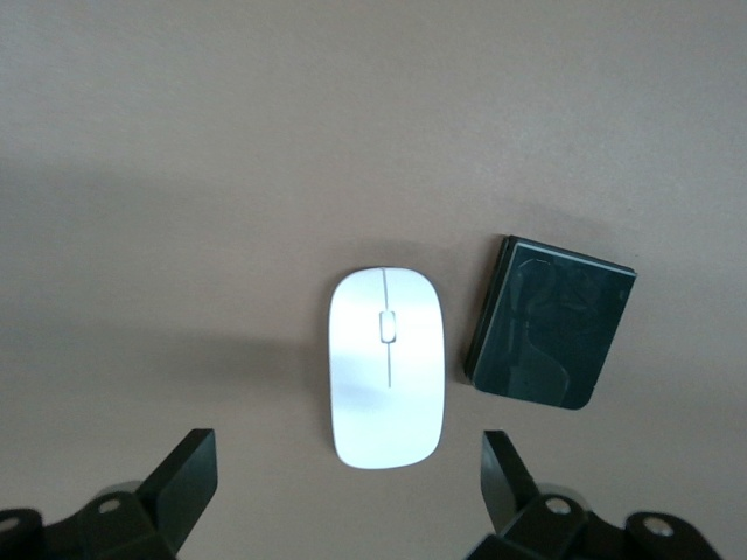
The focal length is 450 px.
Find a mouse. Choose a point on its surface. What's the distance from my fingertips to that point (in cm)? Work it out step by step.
Where the fingertips would meet: at (348, 455), depth ~ 16.4 cm
Mouse: at (388, 379), depth ~ 21.4 cm
Ahead = object depth - fingertip depth = 21.4 - 16.4 = 5.0 cm
Right of the fingertips ~ 1.6 cm
Down from the fingertips ~ -1.7 cm
Straight-line distance = sqrt(ahead**2 + right**2 + down**2) = sqrt(5.0**2 + 1.6**2 + (-1.7)**2) = 5.5 cm
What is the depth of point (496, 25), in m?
0.210
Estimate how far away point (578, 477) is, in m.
0.272
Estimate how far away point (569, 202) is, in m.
0.233
